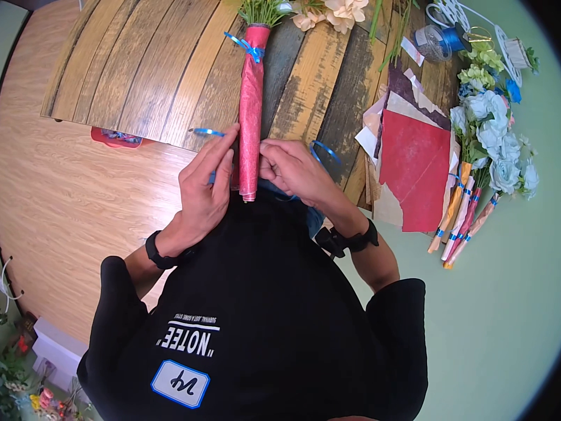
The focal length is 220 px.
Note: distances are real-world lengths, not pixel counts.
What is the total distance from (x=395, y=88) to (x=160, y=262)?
1.730ft

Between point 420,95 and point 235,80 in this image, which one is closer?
point 235,80

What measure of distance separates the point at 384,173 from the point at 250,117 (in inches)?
11.00

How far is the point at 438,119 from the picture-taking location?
389 millimetres

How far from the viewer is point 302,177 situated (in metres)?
0.274

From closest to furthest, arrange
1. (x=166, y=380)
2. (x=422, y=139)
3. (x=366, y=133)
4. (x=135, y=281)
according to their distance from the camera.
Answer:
(x=166, y=380) < (x=135, y=281) < (x=366, y=133) < (x=422, y=139)

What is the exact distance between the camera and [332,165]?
0.369 meters

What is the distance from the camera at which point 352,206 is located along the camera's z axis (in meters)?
0.308

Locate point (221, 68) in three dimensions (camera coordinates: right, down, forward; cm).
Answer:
(-8.8, -22.3, 27.7)

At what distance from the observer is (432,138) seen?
39.8cm

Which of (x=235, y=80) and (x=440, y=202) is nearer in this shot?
(x=235, y=80)

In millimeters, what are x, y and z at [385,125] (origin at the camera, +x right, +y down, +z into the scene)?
(205, -160, 358)

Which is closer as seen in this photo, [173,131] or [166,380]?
[166,380]

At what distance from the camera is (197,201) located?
0.799 ft

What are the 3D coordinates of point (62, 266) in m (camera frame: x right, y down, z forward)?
(-1.533, 0.417, 0.902)

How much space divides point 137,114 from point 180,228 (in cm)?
20.0

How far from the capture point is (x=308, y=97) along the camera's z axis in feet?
1.064

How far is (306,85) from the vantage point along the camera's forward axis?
317 millimetres

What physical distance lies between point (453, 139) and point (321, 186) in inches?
18.09

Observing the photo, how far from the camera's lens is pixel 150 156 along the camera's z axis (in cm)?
93.1

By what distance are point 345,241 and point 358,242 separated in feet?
0.083

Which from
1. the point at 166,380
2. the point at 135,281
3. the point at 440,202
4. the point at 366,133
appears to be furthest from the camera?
the point at 440,202

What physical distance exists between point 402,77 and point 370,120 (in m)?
0.139
